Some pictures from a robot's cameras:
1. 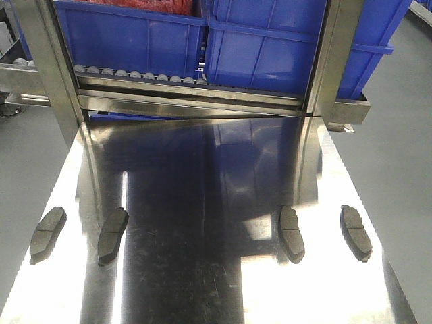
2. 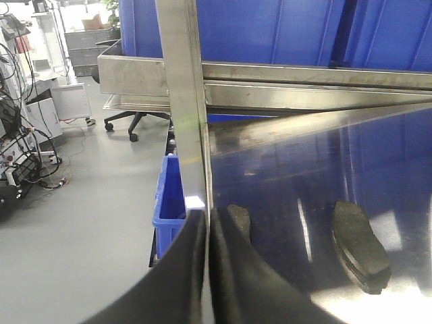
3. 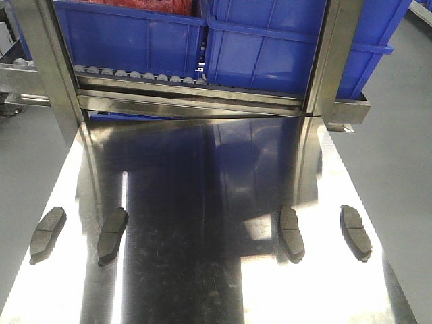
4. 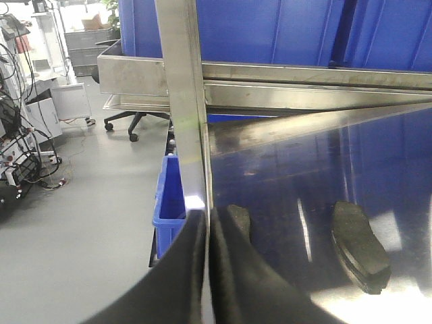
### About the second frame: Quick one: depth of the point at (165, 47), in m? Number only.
0.551

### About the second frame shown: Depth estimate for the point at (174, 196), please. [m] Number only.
1.093

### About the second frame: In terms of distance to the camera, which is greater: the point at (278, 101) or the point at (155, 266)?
point at (278, 101)

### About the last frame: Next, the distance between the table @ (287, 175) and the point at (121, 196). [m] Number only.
1.599

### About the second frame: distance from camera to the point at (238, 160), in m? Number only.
0.483

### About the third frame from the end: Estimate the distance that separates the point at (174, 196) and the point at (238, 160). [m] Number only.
0.644

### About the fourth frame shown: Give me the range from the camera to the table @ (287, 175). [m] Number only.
0.429

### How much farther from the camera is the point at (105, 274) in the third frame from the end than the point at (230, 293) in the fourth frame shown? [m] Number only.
1.310

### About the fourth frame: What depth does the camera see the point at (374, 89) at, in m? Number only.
0.628

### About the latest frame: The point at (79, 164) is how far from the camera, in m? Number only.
2.315

